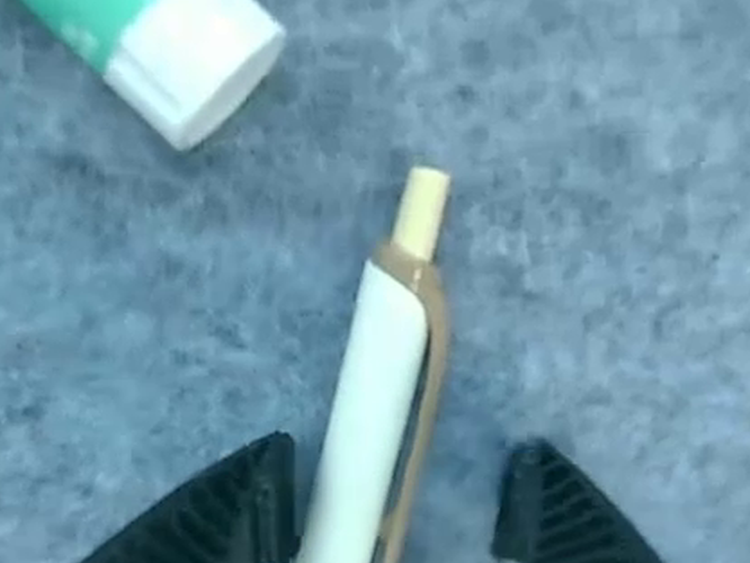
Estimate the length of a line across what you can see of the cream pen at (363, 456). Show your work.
Real size ≈ 1.5 cm
Edge pixels: (323, 448), (418, 469)
Size in pixels = √((418 - 323)² + (469 - 448)²) = 97 px
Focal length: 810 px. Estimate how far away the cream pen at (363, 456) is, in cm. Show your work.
Depth = focal length × real size / size in pixels = 810 × 1.5 / 97 = 12.5 cm
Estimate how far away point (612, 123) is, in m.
0.11
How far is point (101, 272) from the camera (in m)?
0.12
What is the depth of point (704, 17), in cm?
10.6
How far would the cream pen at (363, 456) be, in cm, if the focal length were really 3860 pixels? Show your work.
Depth = focal length × real size / size in pixels = 3860 × 1.5 / 97 = 59.7 cm
